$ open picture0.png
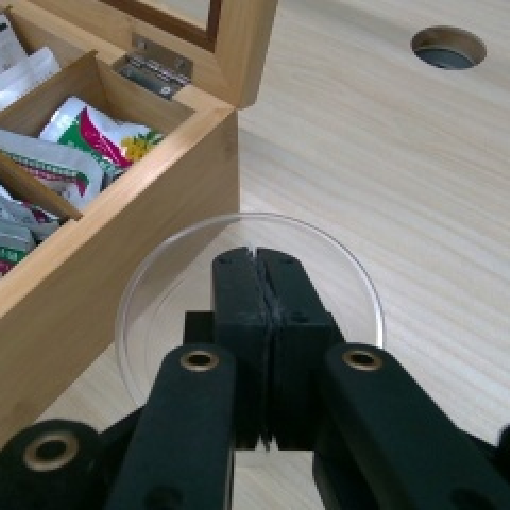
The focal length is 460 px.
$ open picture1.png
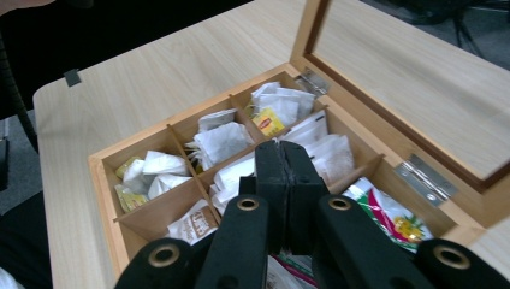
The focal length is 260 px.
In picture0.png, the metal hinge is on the left.
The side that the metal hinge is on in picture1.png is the right.
